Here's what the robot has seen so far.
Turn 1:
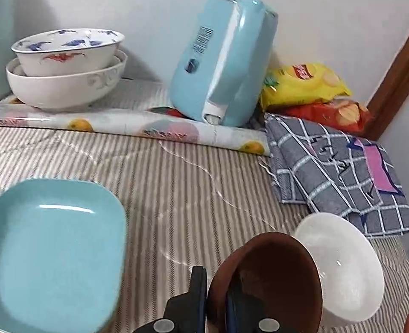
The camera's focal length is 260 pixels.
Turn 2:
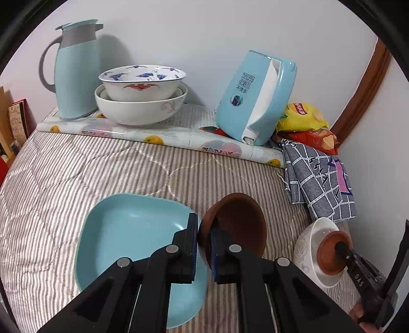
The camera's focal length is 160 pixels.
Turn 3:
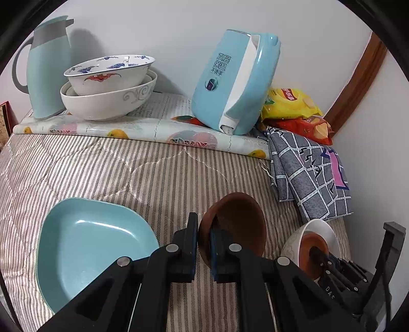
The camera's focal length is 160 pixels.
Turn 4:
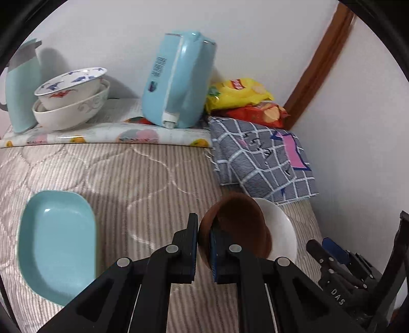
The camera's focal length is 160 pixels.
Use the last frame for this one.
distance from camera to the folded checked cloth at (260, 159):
30.0 cm
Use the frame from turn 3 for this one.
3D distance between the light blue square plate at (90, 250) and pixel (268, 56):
31.7 cm
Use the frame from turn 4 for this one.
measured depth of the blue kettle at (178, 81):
19.5 cm
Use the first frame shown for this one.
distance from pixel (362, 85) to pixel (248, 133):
40.3 cm
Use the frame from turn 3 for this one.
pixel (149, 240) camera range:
12.8 cm
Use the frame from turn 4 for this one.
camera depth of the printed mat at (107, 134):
24.4 cm
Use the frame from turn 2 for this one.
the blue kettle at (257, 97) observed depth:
25.2 cm
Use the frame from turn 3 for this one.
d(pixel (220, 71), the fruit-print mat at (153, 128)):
14.6 cm
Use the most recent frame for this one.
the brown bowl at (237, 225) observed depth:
13.4 cm
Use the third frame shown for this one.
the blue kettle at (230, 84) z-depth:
22.1 cm
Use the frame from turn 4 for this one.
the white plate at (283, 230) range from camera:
21.1 cm
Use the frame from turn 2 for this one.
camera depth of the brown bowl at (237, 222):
13.5 cm
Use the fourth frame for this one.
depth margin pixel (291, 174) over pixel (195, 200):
6.9 cm
